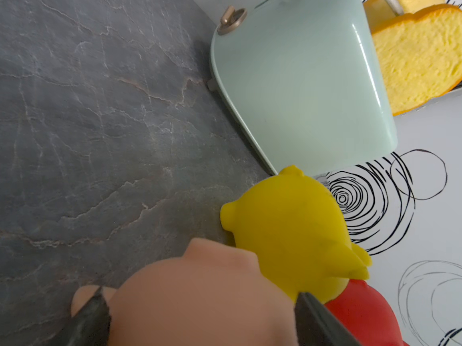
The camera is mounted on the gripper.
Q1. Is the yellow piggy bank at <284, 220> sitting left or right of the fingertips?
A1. Right

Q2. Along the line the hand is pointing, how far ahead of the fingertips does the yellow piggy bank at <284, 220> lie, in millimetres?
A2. 113 mm

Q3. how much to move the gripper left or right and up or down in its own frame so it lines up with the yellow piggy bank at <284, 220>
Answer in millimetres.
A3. Right: 70 mm, down: 62 mm

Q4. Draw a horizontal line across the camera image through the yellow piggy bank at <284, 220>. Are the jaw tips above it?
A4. No

